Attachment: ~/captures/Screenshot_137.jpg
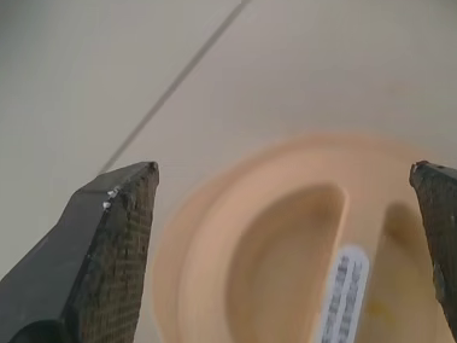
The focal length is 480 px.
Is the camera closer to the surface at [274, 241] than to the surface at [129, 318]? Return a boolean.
false
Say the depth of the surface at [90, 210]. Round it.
7 centimeters
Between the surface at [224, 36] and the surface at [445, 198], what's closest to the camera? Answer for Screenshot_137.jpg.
the surface at [445, 198]
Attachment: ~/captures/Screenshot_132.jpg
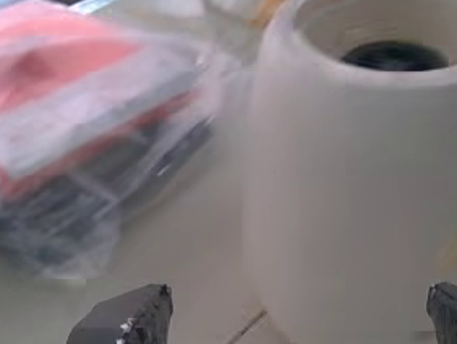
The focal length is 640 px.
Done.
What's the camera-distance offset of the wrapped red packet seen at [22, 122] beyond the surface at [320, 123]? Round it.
15 centimeters
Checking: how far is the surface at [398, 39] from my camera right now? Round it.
29 centimeters
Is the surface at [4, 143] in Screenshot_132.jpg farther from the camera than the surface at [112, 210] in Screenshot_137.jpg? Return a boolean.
true
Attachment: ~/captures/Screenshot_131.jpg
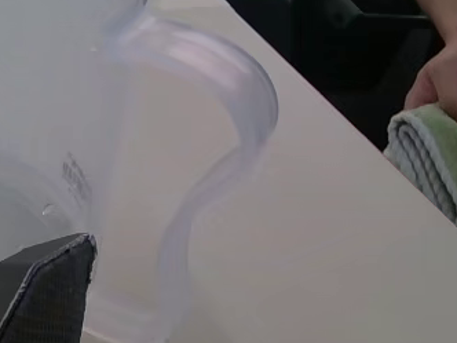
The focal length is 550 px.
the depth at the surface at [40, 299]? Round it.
7 centimeters
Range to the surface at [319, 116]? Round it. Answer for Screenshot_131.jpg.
28 centimeters
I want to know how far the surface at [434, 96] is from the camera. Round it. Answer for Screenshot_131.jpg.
52 centimeters
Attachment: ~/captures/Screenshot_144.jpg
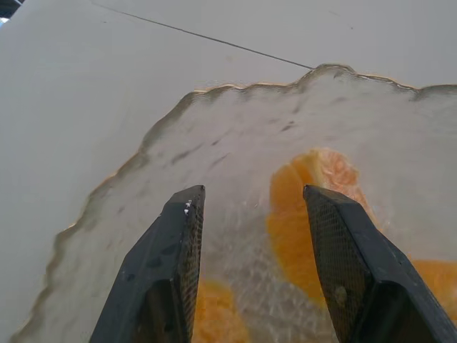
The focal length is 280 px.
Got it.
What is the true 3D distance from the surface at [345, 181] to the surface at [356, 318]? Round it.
7 centimeters
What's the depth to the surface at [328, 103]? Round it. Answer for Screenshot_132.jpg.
24 centimeters
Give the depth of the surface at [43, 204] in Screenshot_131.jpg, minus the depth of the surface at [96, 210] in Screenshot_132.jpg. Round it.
-21 centimeters
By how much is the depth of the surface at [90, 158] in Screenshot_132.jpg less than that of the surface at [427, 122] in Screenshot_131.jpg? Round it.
11 centimeters
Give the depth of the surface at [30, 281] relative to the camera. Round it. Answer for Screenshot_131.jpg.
7 centimeters
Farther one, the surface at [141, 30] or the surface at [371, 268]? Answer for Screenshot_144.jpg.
the surface at [141, 30]
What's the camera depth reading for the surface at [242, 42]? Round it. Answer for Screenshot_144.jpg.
21 centimeters
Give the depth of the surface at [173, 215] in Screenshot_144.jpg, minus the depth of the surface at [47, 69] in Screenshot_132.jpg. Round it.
-36 centimeters
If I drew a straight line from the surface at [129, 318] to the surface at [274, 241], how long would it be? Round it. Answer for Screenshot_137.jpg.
11 centimeters
